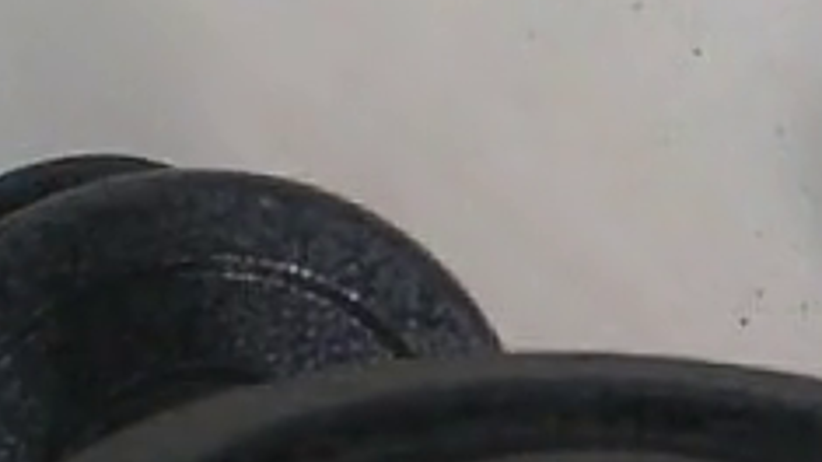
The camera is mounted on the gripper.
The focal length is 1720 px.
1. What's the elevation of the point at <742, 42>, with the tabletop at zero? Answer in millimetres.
0
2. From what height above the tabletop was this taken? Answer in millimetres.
315
